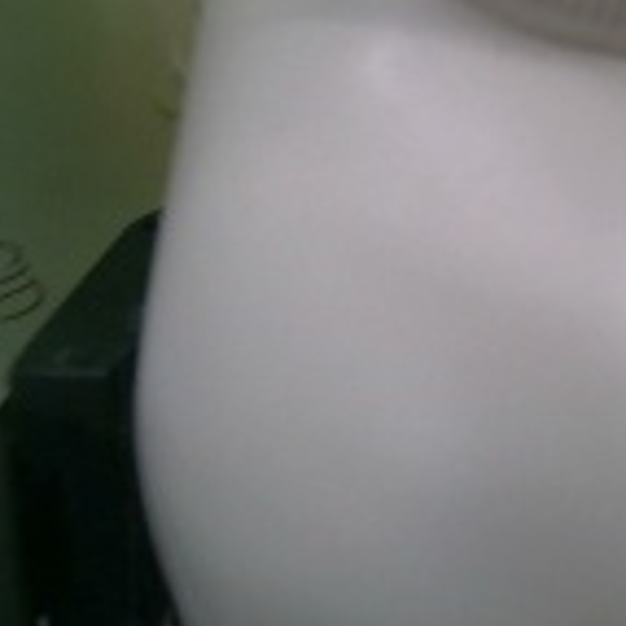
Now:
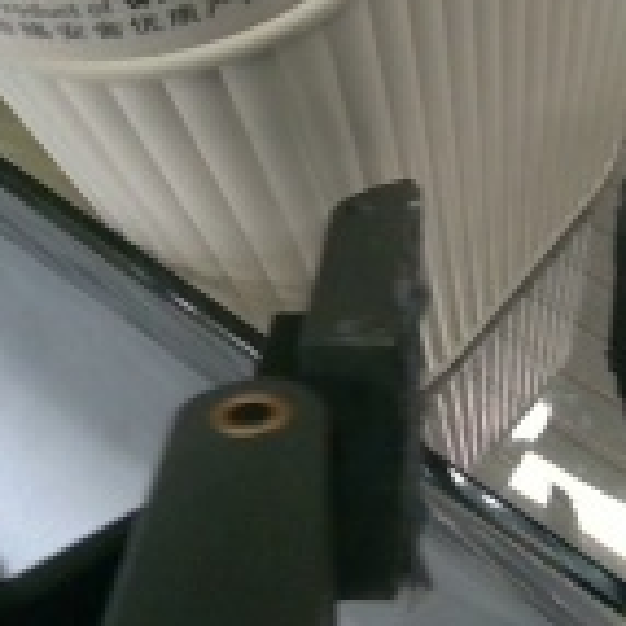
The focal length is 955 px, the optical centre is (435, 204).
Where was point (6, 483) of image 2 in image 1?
out of view
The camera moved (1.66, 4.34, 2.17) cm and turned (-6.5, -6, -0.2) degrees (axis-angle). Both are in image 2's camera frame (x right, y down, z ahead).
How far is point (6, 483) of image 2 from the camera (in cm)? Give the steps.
Match in image 1: out of view, so can't triangulate
Estimated depth ≈ 18.1 cm
